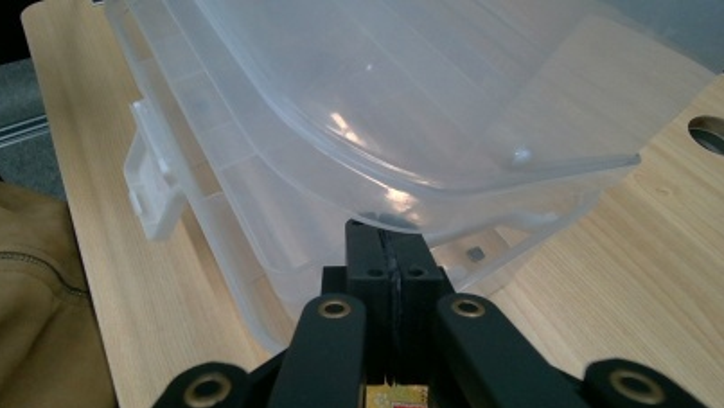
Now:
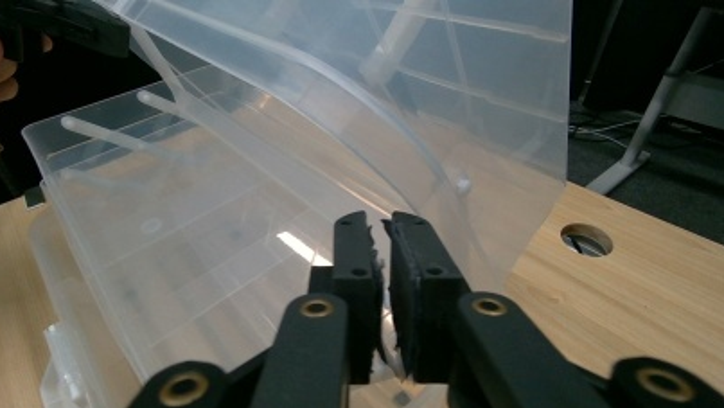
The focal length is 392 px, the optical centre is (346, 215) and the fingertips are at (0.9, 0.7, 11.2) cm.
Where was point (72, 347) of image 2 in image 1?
[159, 126]
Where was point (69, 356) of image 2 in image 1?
[156, 132]
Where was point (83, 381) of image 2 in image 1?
[172, 159]
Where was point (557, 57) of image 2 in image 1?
out of view
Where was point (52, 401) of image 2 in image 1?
[136, 183]
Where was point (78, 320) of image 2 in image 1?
[161, 105]
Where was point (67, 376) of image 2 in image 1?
[155, 149]
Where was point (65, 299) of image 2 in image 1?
[147, 81]
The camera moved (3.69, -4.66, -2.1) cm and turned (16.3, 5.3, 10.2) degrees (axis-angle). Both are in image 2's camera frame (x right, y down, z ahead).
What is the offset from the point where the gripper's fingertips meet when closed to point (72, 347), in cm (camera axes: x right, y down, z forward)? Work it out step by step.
In image 1: (159, 126)
Lens distortion: small
Corrected for the turn = (159, 126) rotated by (-16.3, -5.3, -10.2) degrees = (111, 276)
Shift in y = 276 − 347 = -71 px
Pixels from centre = 276 − 215 = 61 px
Depth = (focal length × move down − pixels from centre × move ahead) / shift = (392 × (-4.66) − 61 × (-2.1)) / (-71) = (-1826.72 − (-128.1)) / (-71) = -1698.62 / (-71) = 23.9 cm
Right of the camera ≈ -16.9 cm
Down from the camera ≈ 8.2 cm
From the fingertips = (right, down, depth) − fingertips = (-16.9, 8.2, 23.9) − (0.9, 0.7, 11.2) = (-17.8, 7.5, 12.7) cm
Between the fingers? no
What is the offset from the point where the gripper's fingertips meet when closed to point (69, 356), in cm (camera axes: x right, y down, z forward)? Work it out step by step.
In image 1: (156, 132)
Lens distortion: small
Corrected for the turn = (156, 132) rotated by (-16.3, -5.3, -10.2) degrees = (108, 283)
Shift in y = 283 − 356 = -73 px
Pixels from centre = 283 − 215 = 68 px
Depth = (focal length × move down − pixels from centre × move ahead) / shift = (392 × (-4.66) − 68 × (-2.1)) / (-73) = (-1826.72 − (-142.8)) / (-73) = -1683.92 / (-73) = 23.1 cm
Right of the camera ≈ -16.5 cm
Down from the camera ≈ 8.5 cm
From the fingertips = (right, down, depth) − fingertips = (-16.5, 8.5, 23.1) − (0.9, 0.7, 11.2) = (-17.4, 7.8, 11.9) cm
Between the fingers? no
